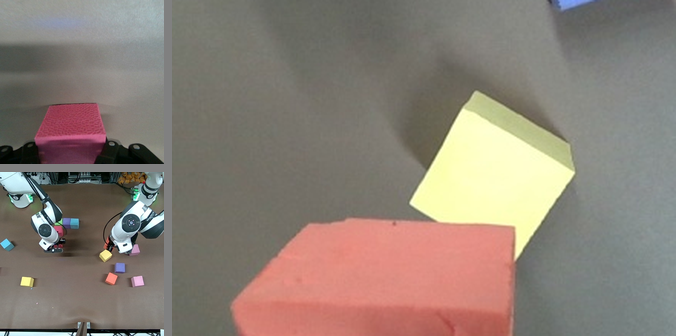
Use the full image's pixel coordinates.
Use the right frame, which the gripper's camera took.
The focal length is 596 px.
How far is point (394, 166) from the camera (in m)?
0.370
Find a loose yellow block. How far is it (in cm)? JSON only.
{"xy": [494, 177], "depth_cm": 29.9}
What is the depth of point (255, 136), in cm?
38.1
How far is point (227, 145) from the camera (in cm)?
38.6
